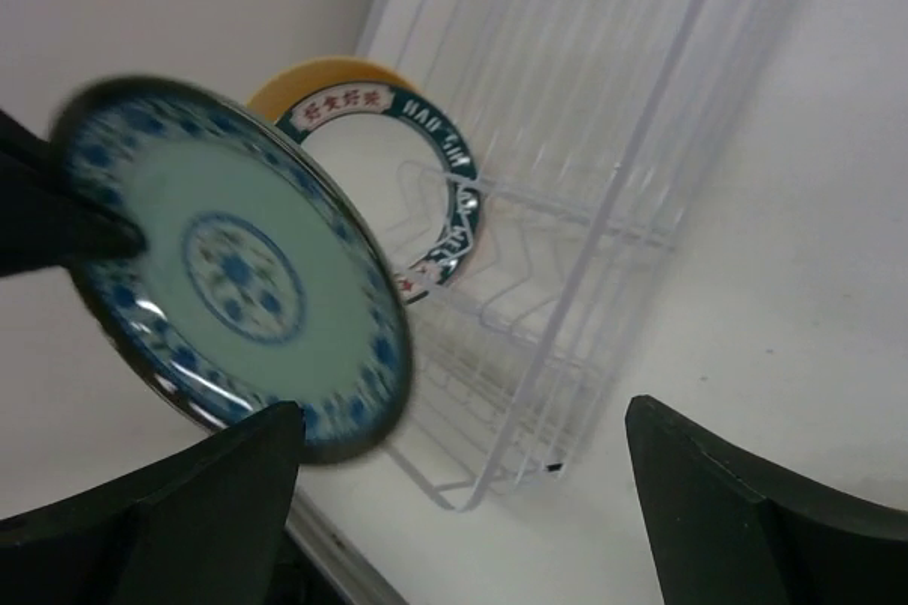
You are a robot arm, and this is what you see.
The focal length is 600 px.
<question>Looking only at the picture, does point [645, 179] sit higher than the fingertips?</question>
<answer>Yes.</answer>
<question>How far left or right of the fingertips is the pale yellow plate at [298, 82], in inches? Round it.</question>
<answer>5 in left to line up with the pale yellow plate at [298, 82].</answer>
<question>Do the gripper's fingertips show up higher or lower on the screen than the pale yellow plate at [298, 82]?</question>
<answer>The gripper's fingertips are lower in the image.</answer>
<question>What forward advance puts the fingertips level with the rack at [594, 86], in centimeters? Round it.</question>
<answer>The rack at [594, 86]: 36 cm.</answer>
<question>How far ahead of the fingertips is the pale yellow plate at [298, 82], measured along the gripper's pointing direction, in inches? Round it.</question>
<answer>13 in from the fingertips.</answer>
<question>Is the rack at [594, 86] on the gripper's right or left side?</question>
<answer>The answer is right.</answer>
